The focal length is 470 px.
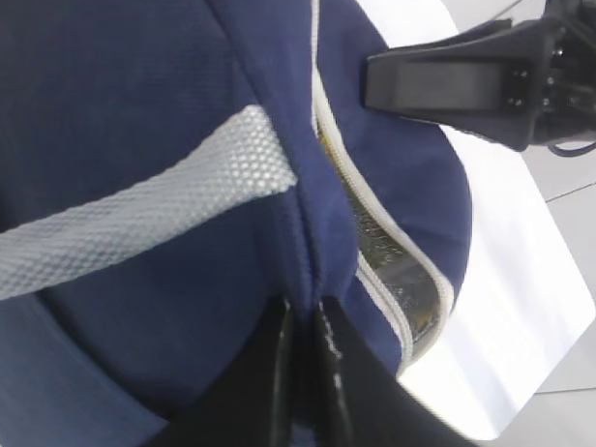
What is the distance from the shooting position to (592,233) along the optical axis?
0.889 m

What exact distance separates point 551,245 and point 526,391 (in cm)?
25.4

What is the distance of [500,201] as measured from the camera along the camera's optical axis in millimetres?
640

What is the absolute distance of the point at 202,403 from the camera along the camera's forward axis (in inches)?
3.21

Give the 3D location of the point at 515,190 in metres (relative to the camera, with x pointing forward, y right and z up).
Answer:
(0.681, 0.308, 0.048)

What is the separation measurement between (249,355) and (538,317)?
591 millimetres

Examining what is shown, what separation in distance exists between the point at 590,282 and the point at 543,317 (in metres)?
0.390

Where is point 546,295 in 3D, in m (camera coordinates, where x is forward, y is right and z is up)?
(0.627, 0.320, -0.093)

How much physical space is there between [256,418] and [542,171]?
979 mm

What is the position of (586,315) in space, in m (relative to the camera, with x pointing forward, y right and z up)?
(0.684, 0.406, -0.129)

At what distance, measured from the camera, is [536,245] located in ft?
2.169

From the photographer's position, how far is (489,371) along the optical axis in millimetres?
490

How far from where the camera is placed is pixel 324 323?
100 millimetres

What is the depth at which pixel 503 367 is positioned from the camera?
0.509 metres

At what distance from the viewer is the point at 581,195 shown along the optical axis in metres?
0.888

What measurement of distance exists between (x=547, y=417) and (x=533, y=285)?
561 mm

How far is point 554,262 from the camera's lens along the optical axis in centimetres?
67.9
